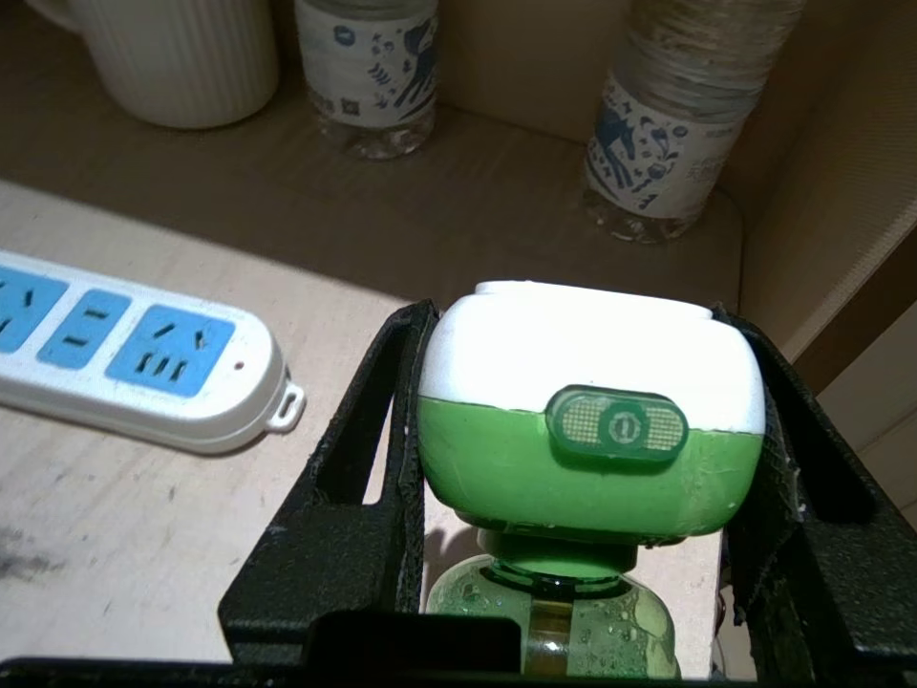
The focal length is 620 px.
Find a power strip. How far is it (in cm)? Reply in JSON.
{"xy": [123, 356], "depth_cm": 22.0}
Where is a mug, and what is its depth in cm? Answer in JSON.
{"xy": [183, 51], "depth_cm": 29.3}
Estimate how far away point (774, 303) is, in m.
0.266
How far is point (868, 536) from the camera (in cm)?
7.0
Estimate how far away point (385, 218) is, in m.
0.315
